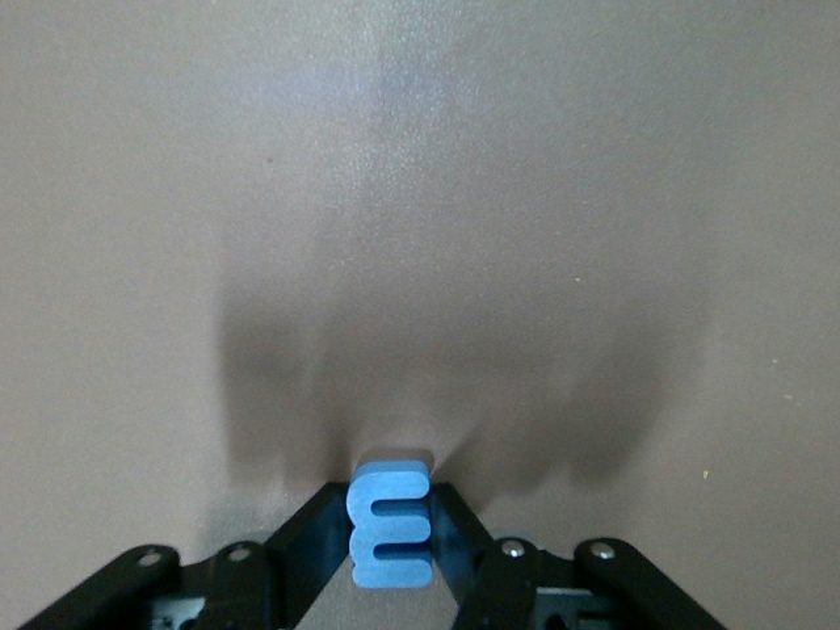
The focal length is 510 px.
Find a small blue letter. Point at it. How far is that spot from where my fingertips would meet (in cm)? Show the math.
Where the fingertips would meet: at (389, 501), depth ≈ 16.4 cm
Small blue letter: at (389, 538), depth ≈ 14.2 cm
Ahead = object depth - fingertip depth = 14.2 - 16.4 = -2.2 cm
Right of the fingertips ≈ 0.1 cm
Down from the fingertips ≈ 0.3 cm
Straight-line distance = √(ahead² + right² + down²) = √((-2.2)² + 0.1² + 0.3²) = 2.2 cm
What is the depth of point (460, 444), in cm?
15.0
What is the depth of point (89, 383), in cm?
14.7
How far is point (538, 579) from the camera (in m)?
0.105
